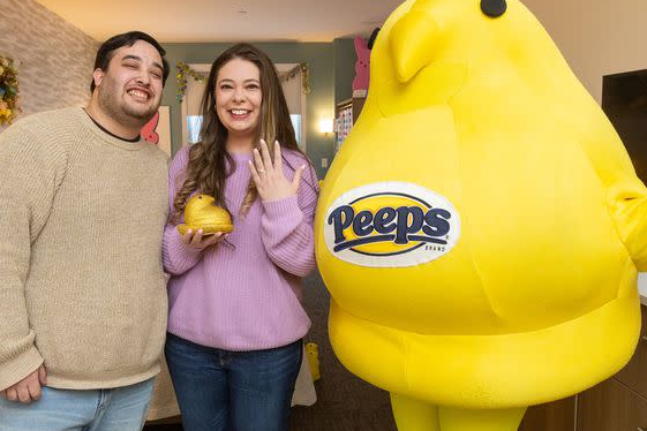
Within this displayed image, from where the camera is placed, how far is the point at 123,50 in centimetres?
130

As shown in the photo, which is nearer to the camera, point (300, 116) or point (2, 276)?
point (2, 276)

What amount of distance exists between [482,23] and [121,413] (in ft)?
3.99

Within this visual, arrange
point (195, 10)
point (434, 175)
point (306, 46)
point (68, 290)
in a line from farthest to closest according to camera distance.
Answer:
point (306, 46)
point (195, 10)
point (68, 290)
point (434, 175)

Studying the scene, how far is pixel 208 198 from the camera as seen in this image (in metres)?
1.25

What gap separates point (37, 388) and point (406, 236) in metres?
0.84

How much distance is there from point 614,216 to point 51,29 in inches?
246

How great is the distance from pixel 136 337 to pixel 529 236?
882mm

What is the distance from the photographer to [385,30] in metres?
1.16

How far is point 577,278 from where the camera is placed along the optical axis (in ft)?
3.14

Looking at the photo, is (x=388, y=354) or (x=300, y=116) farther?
(x=300, y=116)

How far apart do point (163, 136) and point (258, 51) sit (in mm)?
6494

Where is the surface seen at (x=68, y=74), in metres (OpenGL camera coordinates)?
(-2.99, 1.66, -6.32)

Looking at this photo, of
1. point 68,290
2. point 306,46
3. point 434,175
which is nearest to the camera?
point 434,175

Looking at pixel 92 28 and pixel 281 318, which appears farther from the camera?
pixel 92 28

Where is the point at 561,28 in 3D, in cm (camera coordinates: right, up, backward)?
(133, 105, -307)

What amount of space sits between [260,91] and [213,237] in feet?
1.30

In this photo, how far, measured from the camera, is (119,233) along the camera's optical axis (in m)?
1.23

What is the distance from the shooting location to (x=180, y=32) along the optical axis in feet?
22.5

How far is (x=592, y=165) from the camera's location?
100cm

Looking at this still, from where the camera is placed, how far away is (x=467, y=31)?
107 cm

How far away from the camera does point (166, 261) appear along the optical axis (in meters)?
1.33

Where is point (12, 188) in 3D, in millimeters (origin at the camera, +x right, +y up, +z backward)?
(-638, 55, -1103)
